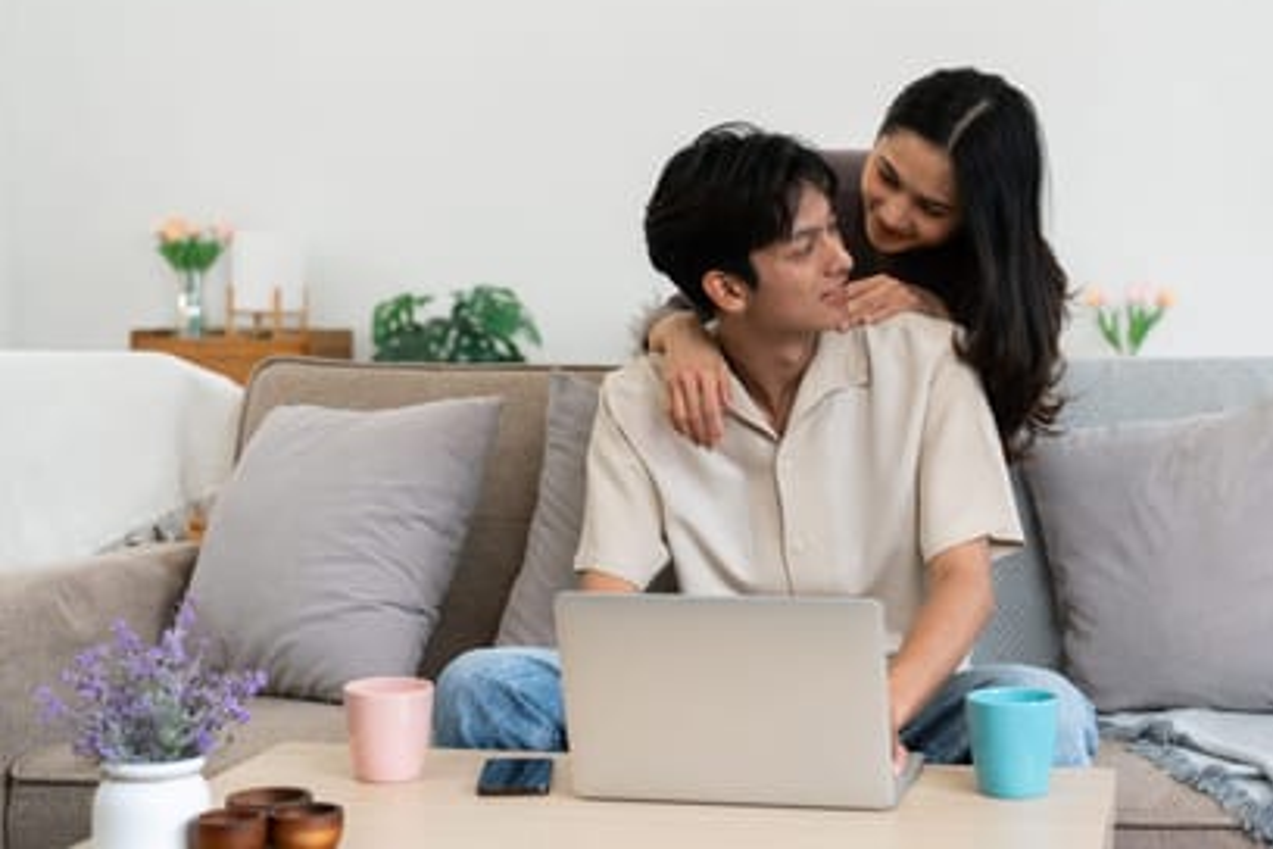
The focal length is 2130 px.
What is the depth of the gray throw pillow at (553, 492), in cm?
267.9
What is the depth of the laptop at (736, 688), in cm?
169.4
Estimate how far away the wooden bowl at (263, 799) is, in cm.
161.6
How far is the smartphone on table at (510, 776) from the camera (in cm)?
177.5
